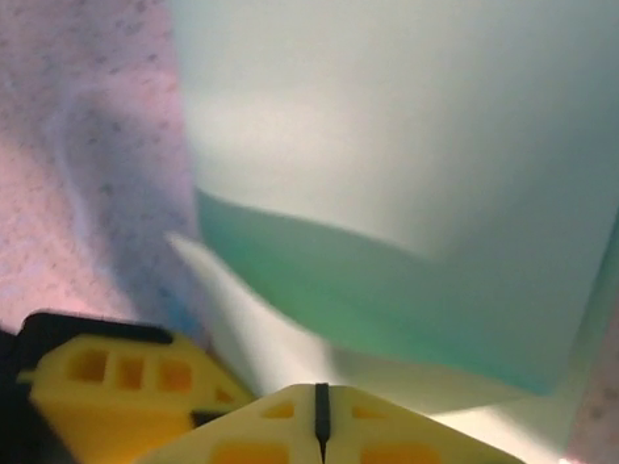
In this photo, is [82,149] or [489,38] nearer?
[489,38]

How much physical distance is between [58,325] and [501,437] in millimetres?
114

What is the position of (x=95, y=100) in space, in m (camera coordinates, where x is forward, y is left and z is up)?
(0.154, 0.064, 0.040)

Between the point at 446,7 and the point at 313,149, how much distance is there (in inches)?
1.45

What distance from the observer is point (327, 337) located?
0.118m

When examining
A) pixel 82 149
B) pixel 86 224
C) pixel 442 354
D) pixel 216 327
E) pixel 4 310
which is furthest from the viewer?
pixel 4 310

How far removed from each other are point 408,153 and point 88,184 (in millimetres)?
133

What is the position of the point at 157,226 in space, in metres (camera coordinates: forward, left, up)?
(0.156, 0.046, 0.002)

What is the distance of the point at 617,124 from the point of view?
62 mm

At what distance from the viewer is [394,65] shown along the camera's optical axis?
0.081 metres

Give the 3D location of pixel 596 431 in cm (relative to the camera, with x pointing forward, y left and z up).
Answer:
(8.0, -4.5, -3.1)

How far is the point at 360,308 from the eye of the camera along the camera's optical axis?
0.107 meters

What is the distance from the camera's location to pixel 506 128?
0.072 meters

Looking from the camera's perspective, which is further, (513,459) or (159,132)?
(159,132)

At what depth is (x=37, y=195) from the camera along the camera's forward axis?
0.222m

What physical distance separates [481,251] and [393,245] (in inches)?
0.69

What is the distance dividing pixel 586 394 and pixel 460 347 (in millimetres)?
21

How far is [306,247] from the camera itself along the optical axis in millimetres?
111

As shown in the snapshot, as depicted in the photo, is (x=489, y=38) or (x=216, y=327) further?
(x=216, y=327)

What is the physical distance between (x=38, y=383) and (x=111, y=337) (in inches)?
0.87

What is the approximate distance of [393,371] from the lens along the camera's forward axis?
0.107 metres

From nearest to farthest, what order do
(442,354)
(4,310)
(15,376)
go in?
(442,354) < (15,376) < (4,310)

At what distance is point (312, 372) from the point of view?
0.419 feet
